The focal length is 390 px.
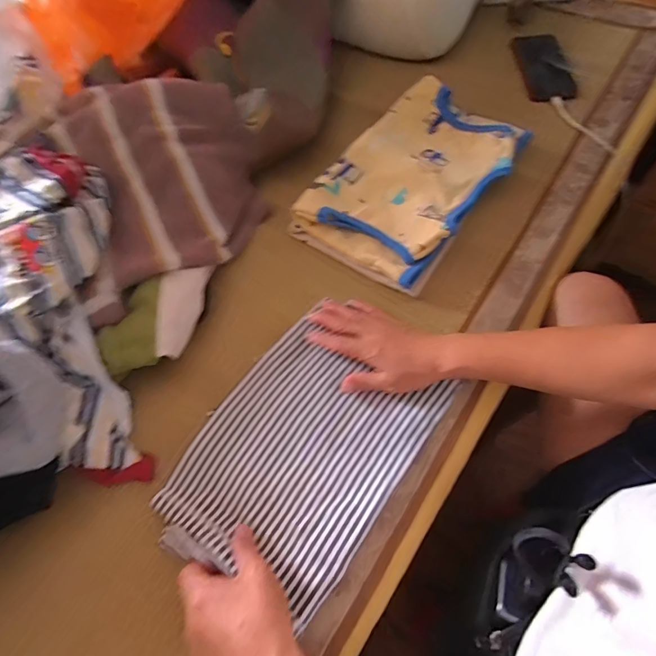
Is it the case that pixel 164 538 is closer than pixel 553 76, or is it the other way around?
pixel 164 538

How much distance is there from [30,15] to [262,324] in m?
0.664

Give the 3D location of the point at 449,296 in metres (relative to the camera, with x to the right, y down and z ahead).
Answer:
(0.161, -0.042, 0.524)

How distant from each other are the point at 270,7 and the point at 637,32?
68.4 cm

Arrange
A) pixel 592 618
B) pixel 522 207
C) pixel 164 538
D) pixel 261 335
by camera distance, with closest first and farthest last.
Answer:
pixel 592 618, pixel 164 538, pixel 261 335, pixel 522 207

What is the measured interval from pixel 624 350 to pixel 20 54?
0.928m

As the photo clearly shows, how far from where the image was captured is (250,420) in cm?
45.3

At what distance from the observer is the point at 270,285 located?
53.1 centimetres

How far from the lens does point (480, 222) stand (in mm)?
549

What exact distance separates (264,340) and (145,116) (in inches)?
13.67

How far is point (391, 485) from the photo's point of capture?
42.0cm

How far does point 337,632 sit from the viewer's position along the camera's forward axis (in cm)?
36.6

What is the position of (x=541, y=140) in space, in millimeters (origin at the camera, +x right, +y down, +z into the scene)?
(339, -298, 625)

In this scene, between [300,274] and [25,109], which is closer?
[300,274]

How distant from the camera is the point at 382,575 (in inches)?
15.64

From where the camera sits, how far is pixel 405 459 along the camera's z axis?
429 mm

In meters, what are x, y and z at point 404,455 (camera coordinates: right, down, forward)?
(0.083, 0.139, 0.430)

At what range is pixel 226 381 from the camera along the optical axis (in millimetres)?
474

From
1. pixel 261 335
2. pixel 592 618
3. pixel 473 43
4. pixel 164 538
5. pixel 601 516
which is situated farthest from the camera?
pixel 473 43

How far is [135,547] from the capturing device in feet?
1.321

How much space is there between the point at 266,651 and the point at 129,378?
318 millimetres

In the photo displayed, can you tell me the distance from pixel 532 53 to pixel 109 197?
840 mm

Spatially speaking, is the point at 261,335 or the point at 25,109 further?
the point at 25,109
